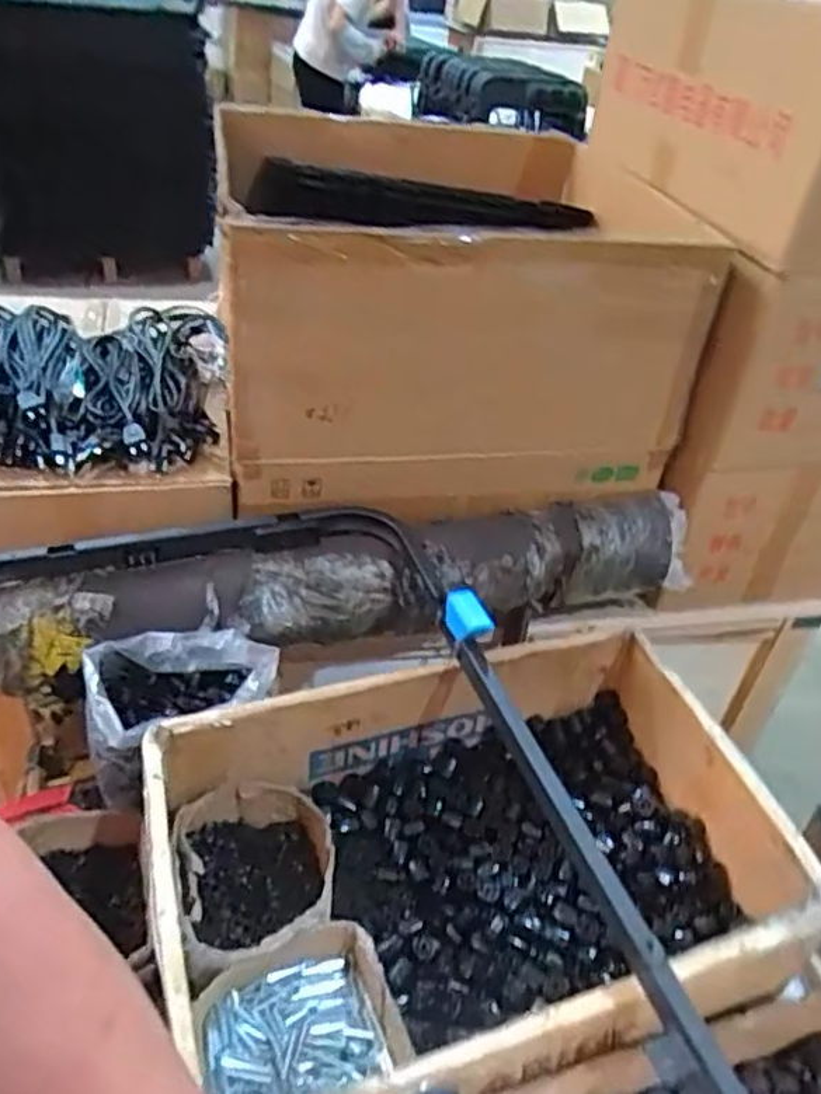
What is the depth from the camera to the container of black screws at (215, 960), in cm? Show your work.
Opposite edges: (204, 794), (204, 988)
Real size across the view ~ 18.0 cm
Size in pixels = 988 - 794 = 194 px
Focal length ~ 810 px
Depth = focal length * real size / size in pixels = 810 * 18.0 / 194 = 75.2 cm
